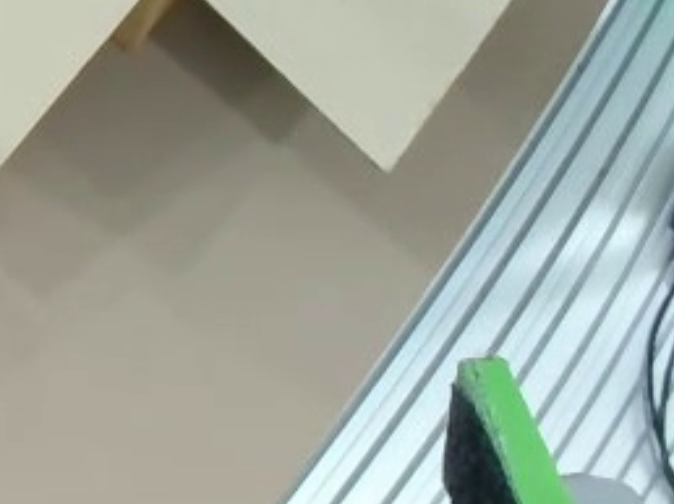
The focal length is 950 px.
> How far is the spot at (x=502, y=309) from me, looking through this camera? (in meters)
Depth: 0.681 m.
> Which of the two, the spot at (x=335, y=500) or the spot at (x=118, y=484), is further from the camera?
I'd go with the spot at (x=335, y=500).
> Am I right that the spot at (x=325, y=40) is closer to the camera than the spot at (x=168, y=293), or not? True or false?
true
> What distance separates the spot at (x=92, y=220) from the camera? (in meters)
Close to 0.444 m.
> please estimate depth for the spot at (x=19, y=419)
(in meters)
It's roughly 0.425 m from the lens.
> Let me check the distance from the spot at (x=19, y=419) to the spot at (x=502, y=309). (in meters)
roughly 0.372 m
